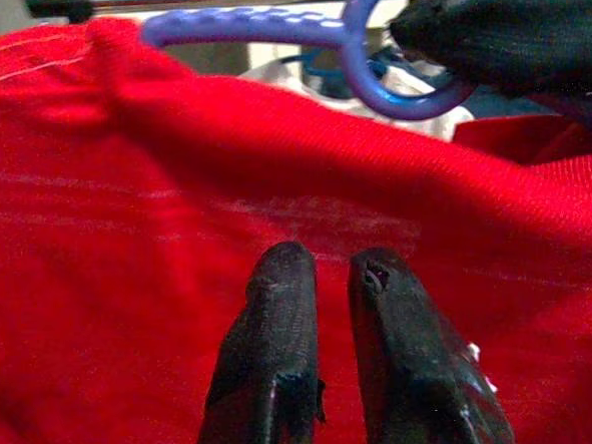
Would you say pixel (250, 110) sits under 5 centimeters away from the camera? no
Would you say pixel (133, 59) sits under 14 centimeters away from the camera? yes
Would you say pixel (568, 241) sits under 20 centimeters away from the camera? yes
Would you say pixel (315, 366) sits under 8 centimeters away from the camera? yes
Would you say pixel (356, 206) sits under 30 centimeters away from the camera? yes
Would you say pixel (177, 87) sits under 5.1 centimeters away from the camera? no
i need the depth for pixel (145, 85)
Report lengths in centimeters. 10.7 centimeters
